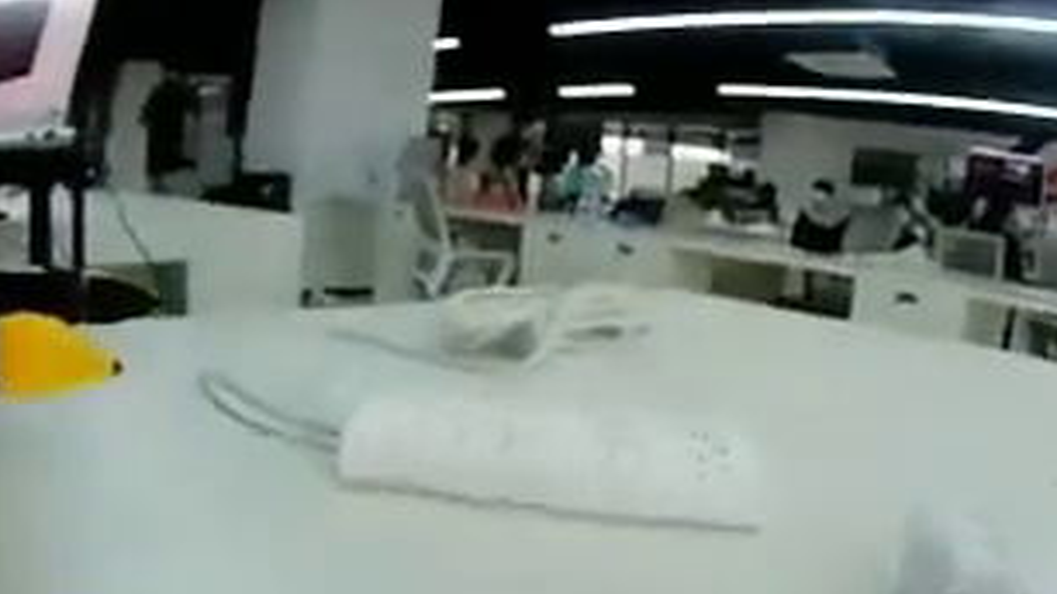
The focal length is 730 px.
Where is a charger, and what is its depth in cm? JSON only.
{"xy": [965, 578], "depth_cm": 22.1}
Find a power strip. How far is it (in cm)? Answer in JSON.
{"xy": [550, 461], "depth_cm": 34.0}
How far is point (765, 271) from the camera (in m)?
3.200
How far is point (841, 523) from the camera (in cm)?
34.2
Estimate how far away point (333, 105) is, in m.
4.374
